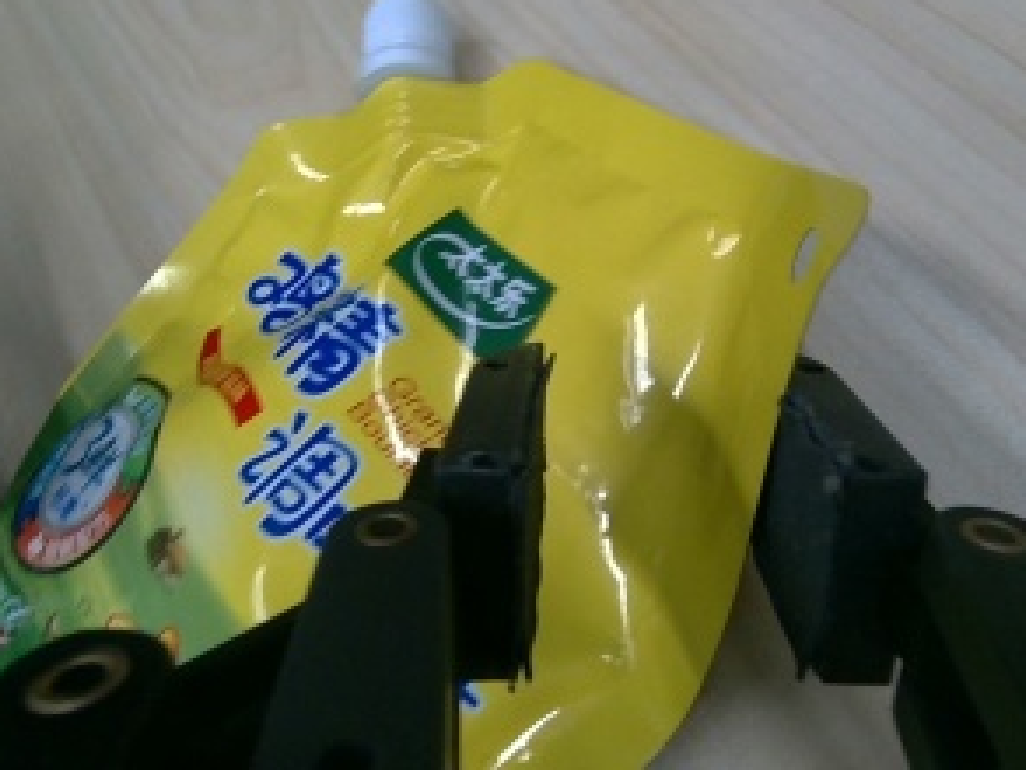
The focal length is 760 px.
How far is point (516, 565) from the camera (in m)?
0.074
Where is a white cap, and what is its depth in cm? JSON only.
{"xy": [407, 26], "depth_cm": 15.8}
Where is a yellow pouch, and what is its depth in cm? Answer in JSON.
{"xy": [453, 222], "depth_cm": 14.8}
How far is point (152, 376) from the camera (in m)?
0.159
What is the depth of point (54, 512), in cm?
15.0
